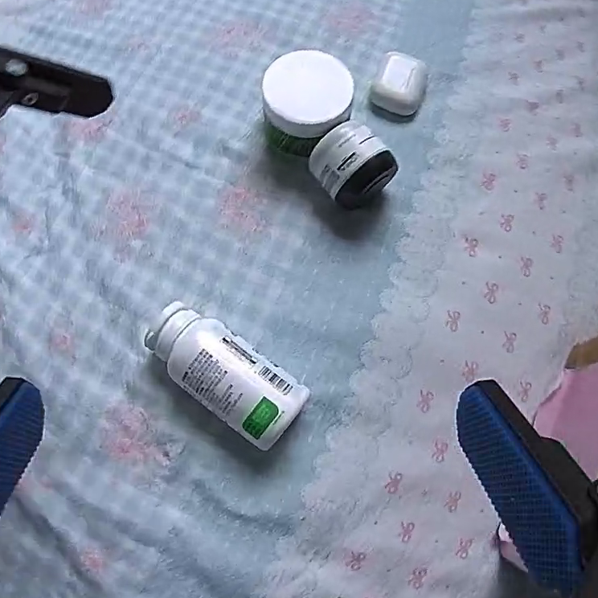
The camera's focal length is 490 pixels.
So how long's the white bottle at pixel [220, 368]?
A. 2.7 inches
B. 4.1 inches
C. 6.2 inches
B.
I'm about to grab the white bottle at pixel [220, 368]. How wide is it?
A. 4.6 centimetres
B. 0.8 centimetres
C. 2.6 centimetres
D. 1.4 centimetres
A.
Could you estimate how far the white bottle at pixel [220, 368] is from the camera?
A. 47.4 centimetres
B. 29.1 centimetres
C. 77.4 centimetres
B.
